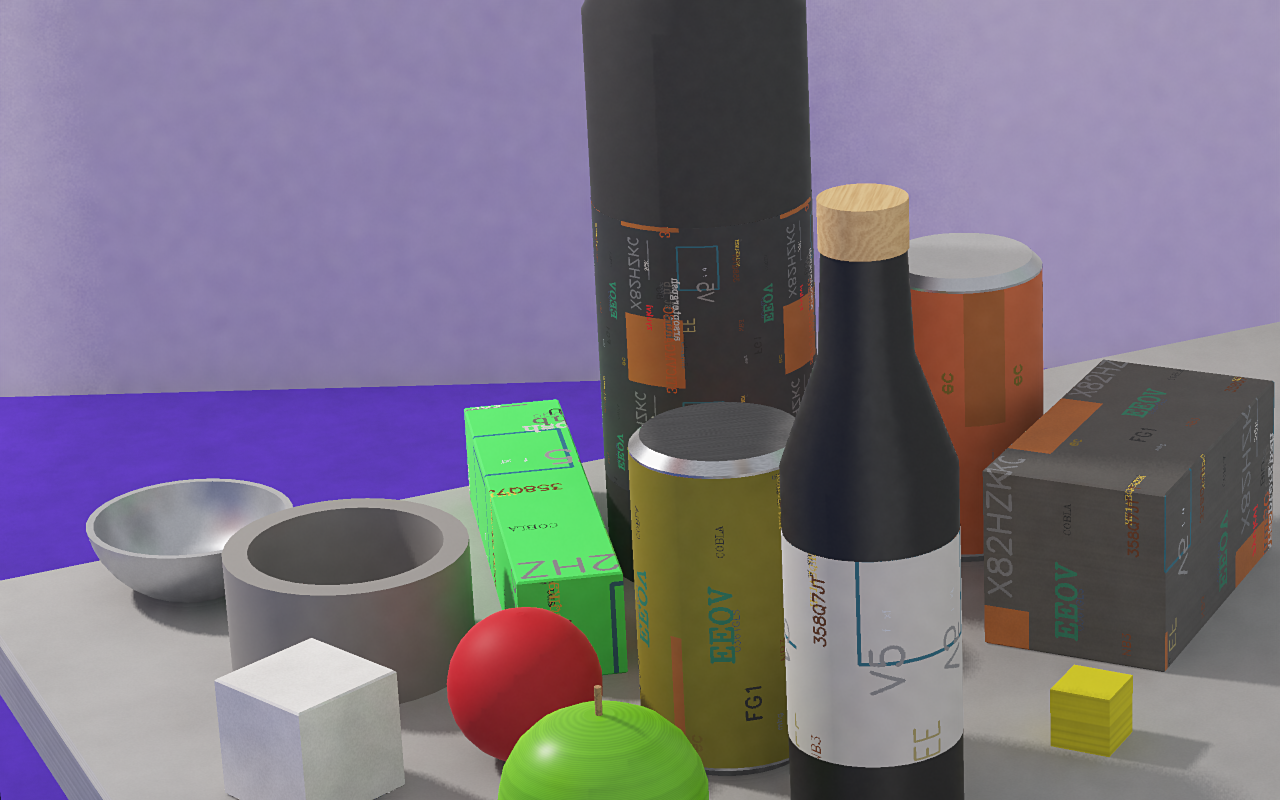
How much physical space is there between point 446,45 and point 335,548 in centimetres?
281.4

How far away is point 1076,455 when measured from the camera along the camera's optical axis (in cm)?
137.6

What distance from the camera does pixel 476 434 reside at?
1.510 m

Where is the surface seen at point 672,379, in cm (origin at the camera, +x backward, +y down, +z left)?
(-141.8, -0.8, -1.3)

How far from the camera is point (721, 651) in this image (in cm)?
127.5

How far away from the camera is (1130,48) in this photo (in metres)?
4.168

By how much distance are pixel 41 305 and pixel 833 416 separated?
3.259 m

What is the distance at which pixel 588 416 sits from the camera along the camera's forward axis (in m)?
4.231

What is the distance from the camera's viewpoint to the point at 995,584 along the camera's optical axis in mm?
1382

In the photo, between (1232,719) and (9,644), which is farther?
(9,644)

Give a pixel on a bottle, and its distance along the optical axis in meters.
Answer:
(870, 532), 1.180 meters

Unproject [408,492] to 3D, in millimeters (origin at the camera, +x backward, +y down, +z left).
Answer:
(-4034, 104, 259)

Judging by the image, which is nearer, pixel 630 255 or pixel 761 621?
pixel 761 621

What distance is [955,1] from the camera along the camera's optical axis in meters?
4.157

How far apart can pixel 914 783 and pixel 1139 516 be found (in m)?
0.181

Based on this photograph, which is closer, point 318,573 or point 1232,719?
point 1232,719

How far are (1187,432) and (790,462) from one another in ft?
0.845

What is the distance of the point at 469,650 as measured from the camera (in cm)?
129.5
